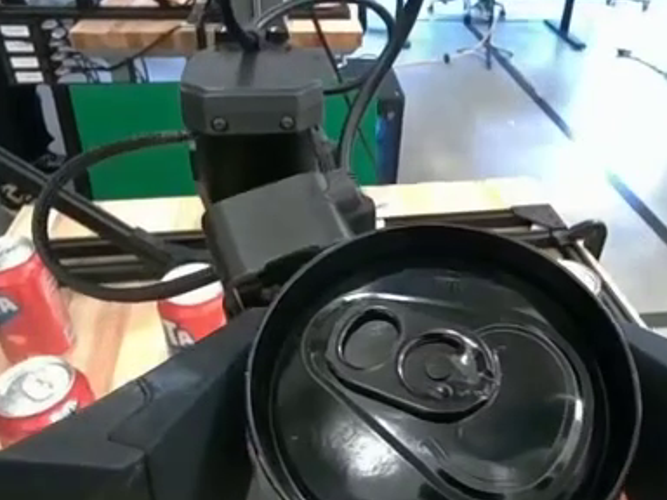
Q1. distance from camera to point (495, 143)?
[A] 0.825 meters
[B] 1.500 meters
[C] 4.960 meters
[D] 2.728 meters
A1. D

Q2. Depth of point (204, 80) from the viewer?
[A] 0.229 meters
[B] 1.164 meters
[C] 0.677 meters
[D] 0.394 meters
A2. A

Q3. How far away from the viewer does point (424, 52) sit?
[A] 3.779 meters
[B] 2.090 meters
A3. A

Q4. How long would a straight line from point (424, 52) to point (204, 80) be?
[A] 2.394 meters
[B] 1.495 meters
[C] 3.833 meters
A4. C

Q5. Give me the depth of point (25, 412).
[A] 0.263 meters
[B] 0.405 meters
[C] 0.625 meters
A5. B

